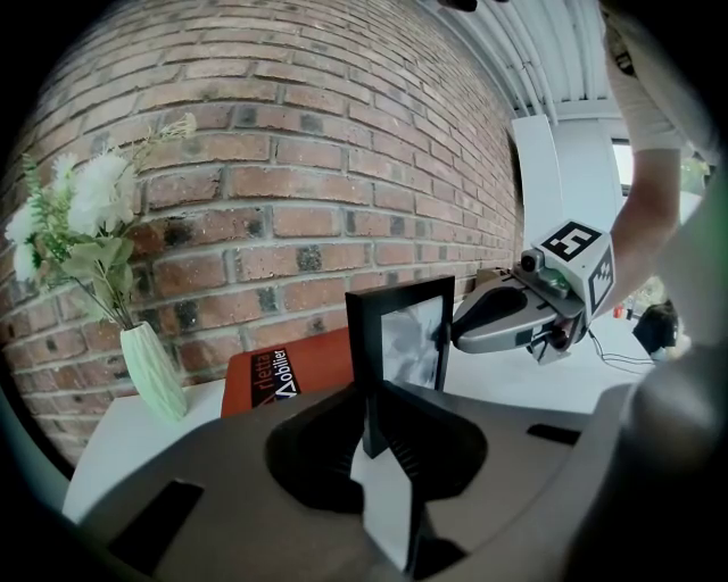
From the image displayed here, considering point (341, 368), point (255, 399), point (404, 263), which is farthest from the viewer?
point (404, 263)

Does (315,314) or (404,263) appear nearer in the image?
(315,314)

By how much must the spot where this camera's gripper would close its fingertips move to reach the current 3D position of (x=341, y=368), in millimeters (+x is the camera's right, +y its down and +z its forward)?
(-38, 43, 97)

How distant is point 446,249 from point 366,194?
29.6 cm

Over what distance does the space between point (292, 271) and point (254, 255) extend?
0.06m

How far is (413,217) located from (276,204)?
0.949 ft

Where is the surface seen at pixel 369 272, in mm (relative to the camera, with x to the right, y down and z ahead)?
(6, -41, 334)

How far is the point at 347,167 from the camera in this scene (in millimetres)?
266

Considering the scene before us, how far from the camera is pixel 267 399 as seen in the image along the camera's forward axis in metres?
0.15

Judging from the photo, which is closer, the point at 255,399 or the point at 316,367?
the point at 255,399

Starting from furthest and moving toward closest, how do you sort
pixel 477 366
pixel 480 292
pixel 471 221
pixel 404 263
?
pixel 471 221 > pixel 404 263 > pixel 477 366 > pixel 480 292

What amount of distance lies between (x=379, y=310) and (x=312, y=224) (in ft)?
0.70

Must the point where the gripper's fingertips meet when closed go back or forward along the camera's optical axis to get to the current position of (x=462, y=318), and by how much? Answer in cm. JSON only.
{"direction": "forward", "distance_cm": 5.7}

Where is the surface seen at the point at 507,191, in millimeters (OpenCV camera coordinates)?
(855, -613, 770)

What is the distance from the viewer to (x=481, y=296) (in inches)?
6.99

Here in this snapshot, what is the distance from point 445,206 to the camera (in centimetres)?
43.5

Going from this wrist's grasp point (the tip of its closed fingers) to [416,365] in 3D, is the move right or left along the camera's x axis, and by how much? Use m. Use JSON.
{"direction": "right", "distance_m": 0.033}

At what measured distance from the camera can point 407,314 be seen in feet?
0.39

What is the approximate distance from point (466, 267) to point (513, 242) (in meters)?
0.78

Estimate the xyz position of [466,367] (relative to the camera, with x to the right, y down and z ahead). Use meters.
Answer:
(0.162, 0.120, 0.239)

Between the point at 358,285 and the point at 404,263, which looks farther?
the point at 404,263

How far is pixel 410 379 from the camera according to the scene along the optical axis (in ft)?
0.41

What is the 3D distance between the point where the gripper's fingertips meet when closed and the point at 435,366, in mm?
62

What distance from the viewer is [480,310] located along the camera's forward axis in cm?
16.8

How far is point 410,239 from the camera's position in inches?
14.97

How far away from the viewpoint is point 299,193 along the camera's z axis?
234mm

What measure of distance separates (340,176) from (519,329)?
0.33m
